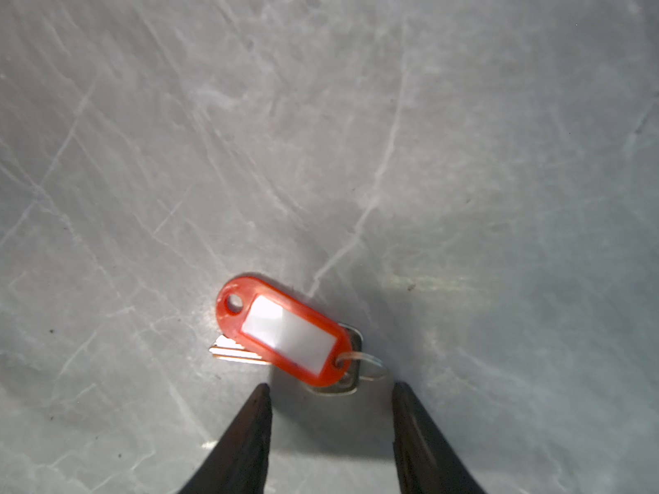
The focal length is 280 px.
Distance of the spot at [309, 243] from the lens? The spot at [309, 243] lies at roughly 91 mm from the camera.
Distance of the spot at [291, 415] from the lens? The spot at [291, 415] lies at roughly 102 mm from the camera.
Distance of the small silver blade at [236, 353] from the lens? The small silver blade at [236, 353] lies at roughly 99 mm from the camera.
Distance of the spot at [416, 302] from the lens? The spot at [416, 302] lies at roughly 92 mm from the camera.
